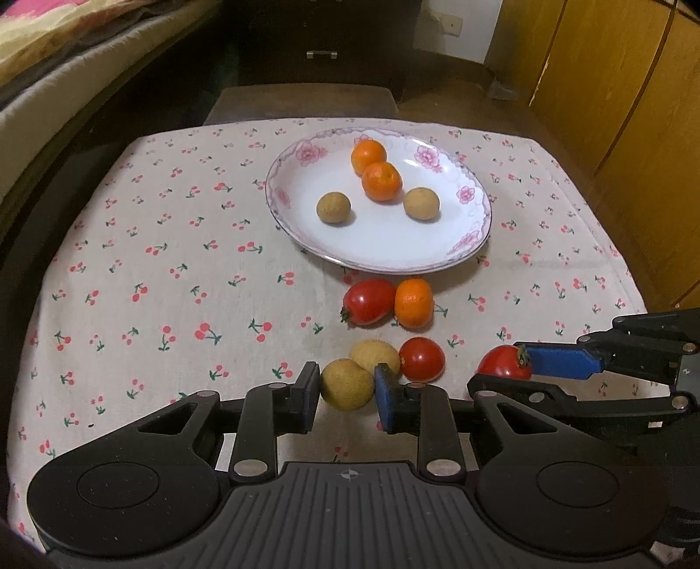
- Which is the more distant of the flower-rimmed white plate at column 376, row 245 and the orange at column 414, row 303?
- the flower-rimmed white plate
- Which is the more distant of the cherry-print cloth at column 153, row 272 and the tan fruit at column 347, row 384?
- the cherry-print cloth
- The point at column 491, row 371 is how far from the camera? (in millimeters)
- 158 mm
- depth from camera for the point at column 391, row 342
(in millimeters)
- 215 mm
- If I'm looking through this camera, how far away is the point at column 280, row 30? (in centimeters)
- 70.6 cm
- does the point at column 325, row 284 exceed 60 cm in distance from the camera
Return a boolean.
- false
